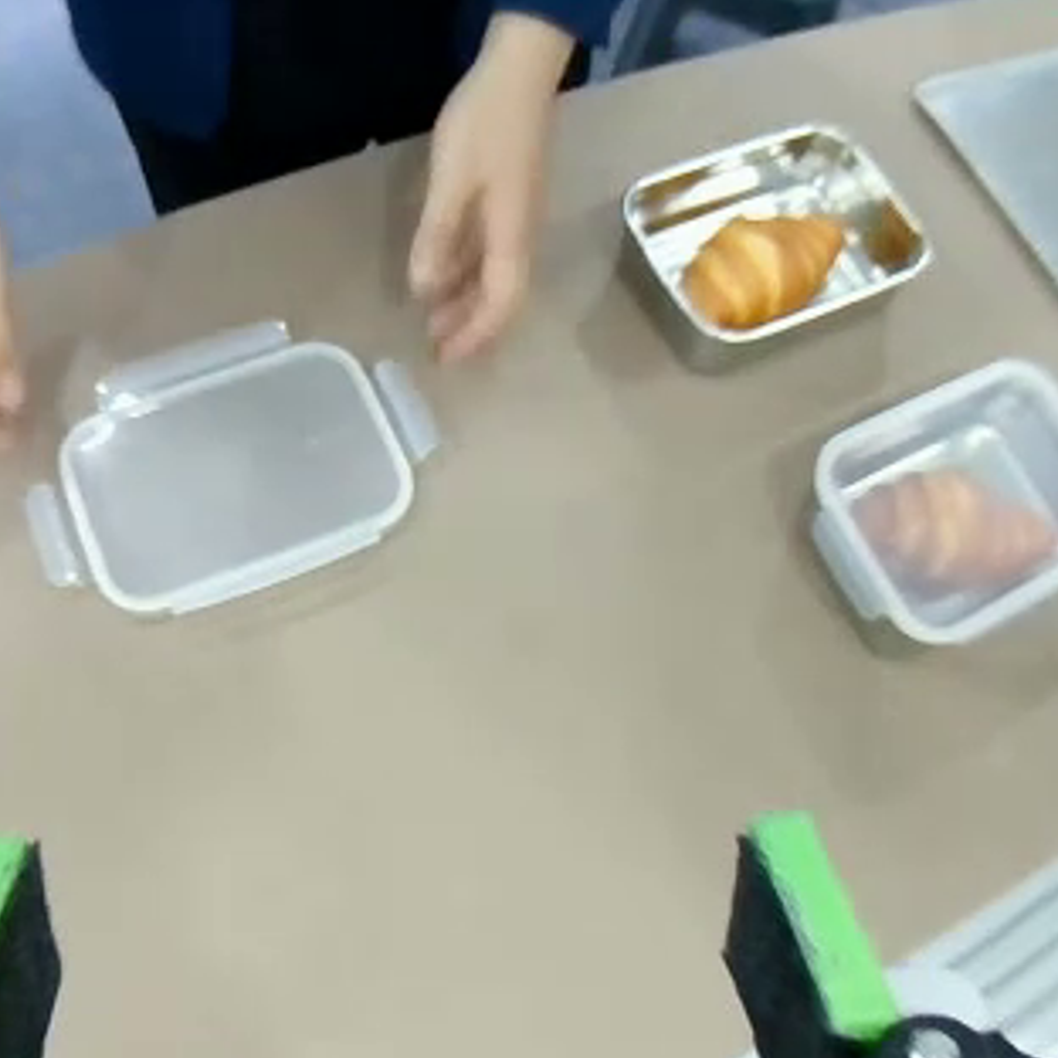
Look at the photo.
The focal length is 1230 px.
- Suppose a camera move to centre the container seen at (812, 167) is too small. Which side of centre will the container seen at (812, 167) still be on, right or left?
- right
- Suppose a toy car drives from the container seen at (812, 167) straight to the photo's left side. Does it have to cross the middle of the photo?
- yes
